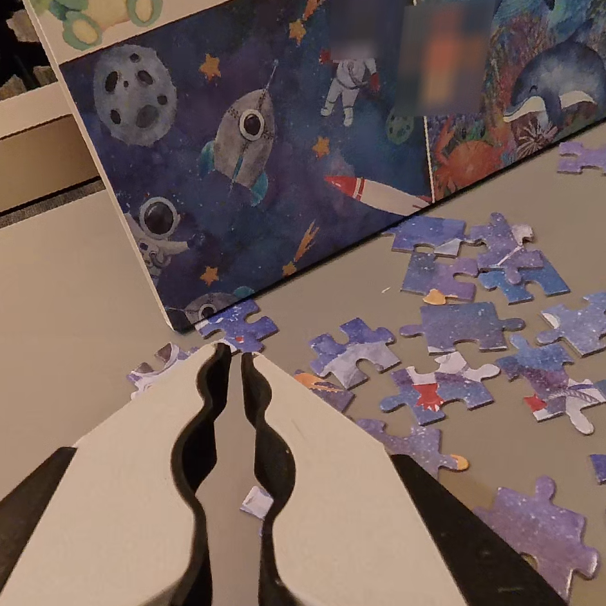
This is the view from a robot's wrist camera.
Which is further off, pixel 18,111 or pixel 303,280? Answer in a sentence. Pixel 18,111 is further.
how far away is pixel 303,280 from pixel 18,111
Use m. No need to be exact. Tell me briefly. Around 0.30 m, point to point.
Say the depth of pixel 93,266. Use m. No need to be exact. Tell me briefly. About 0.28 m.
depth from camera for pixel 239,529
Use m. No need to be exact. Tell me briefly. Around 0.17 m.
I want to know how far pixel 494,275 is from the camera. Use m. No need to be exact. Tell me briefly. Looks like 0.26 m.
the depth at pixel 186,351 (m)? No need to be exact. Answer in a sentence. I'd say 0.23 m.
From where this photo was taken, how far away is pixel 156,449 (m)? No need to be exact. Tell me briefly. Roughly 0.09 m.
